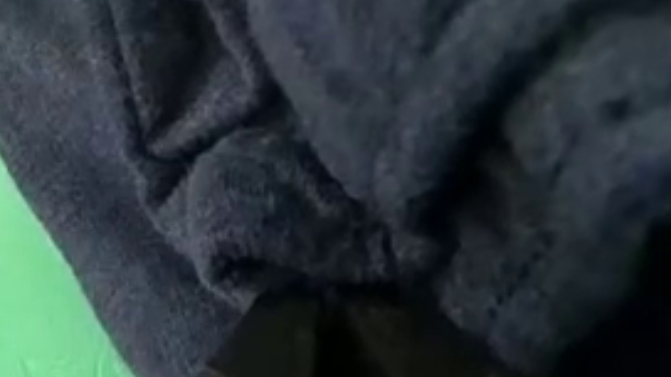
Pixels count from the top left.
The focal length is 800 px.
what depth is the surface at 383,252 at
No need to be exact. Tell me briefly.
About 10 cm from the camera.
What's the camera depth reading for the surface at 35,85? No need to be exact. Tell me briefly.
Close to 16 cm.
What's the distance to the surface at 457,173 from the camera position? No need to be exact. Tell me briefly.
It's 9 cm away.
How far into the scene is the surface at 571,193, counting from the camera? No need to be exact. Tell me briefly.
The surface at 571,193 sits about 8 cm away.
